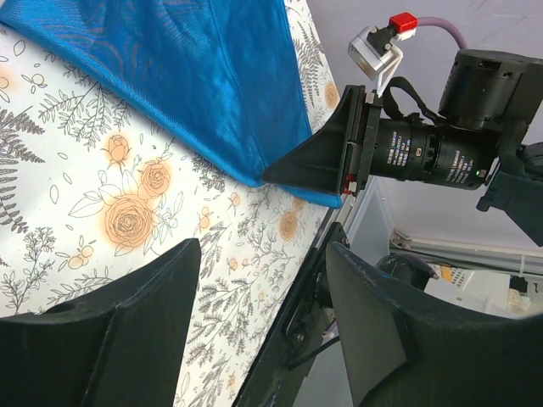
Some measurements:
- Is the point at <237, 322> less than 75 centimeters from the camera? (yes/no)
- yes
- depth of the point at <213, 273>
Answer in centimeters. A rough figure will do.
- 33 centimeters
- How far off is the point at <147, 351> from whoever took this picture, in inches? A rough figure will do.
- 3 inches
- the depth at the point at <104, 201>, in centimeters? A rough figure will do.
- 24 centimeters
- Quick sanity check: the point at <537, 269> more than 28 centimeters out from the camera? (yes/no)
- yes
